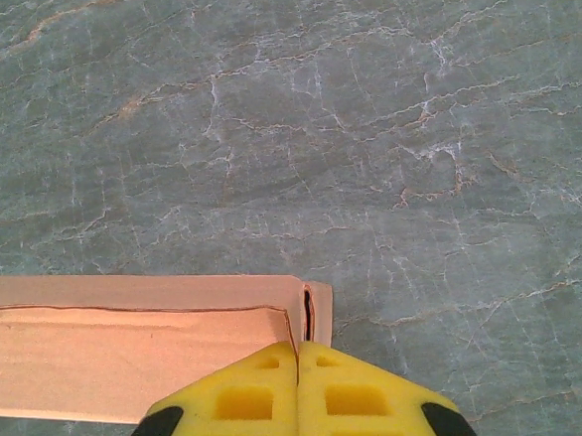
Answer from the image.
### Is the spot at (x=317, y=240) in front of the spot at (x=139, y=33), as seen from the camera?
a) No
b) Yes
b)

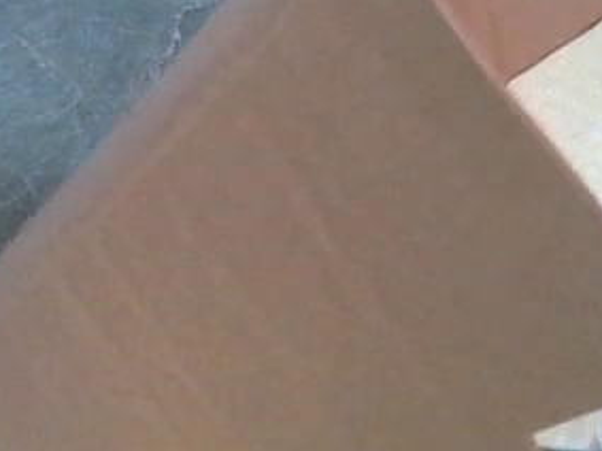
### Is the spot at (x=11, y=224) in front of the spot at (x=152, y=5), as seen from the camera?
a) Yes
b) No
a)

